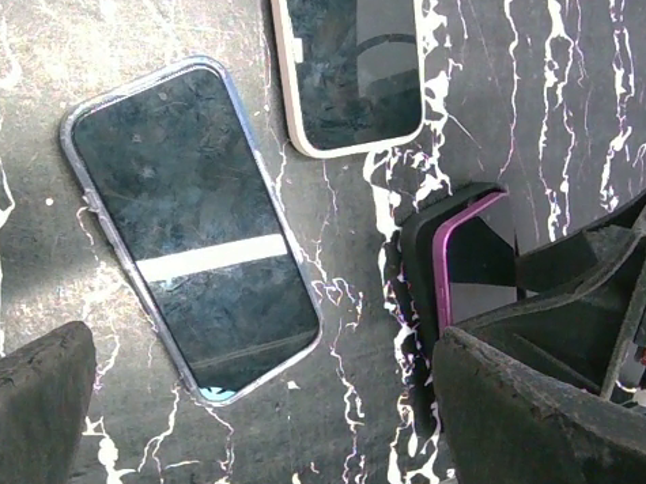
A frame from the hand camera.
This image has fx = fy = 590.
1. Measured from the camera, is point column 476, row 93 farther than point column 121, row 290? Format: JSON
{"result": true}
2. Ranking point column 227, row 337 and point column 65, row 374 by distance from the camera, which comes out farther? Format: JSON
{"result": "point column 227, row 337"}
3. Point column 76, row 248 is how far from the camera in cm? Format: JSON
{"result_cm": 23.9}
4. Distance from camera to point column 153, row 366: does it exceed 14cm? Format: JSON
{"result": true}
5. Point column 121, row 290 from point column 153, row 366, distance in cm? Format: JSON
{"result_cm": 4.0}
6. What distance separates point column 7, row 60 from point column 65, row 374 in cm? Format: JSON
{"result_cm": 15.0}
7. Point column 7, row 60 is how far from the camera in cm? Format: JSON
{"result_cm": 21.7}
